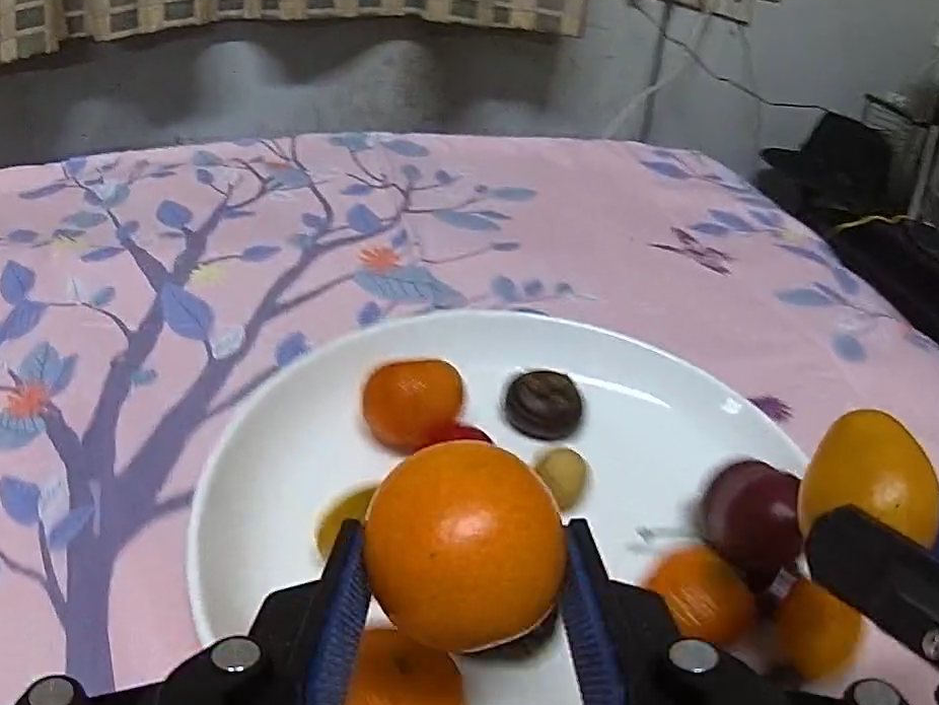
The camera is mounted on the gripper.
A cursor meant for the orange at (461,534) was placed on the dark purple fruit at (749,506) by mistake. Which direction, as seen in this photo, corrects it: left or right? Answer: left
With a horizontal ruler's zero at the left edge of the photo, which has the larger reading, the dark purple fruit at (749,506) or the orange at (461,534)? Answer: the dark purple fruit
